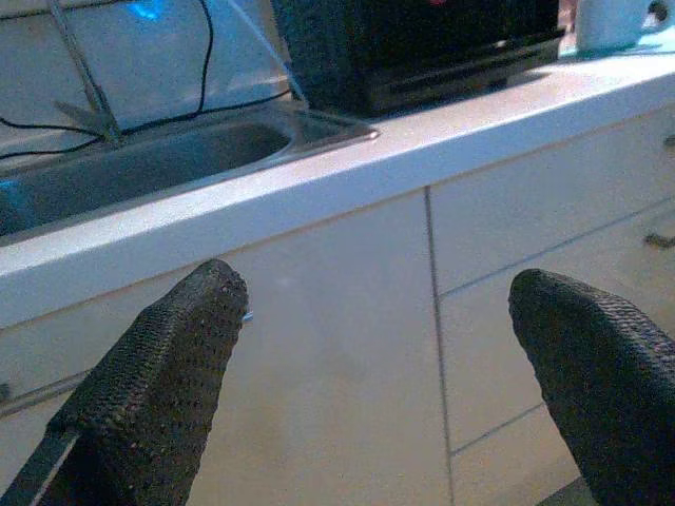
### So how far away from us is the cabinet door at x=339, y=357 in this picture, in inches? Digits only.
16.9

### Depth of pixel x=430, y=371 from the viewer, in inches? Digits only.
19.9

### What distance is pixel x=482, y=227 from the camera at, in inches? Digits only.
17.3

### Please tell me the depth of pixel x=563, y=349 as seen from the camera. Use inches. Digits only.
3.1

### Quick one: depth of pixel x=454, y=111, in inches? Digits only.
18.3

